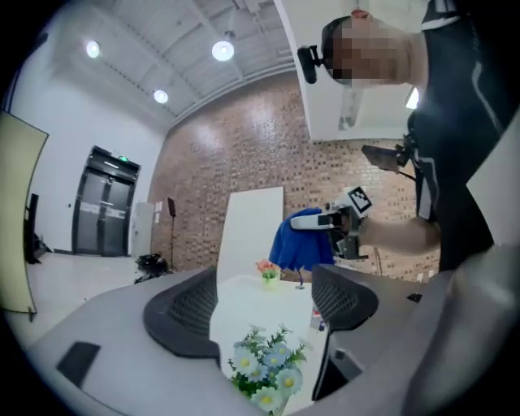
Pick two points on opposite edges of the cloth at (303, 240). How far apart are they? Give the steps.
True size ~ 13.1 cm
Opposite edges: (271, 249), (326, 235)
Size in pixels = sqrt((326 - 271)**2 + (249 - 235)**2) = 57 px
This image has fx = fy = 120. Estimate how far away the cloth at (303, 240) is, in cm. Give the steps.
Distance from the camera = focal length * true size / size in pixels = 120 * 13.1 / 57 = 27.6 cm
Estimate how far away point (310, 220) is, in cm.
23.7
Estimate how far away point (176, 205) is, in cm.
268.6
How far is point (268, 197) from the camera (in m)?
1.78
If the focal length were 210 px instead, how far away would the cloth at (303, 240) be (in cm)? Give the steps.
Distance from the camera = focal length * true size / size in pixels = 210 * 13.1 / 57 = 48.3 cm
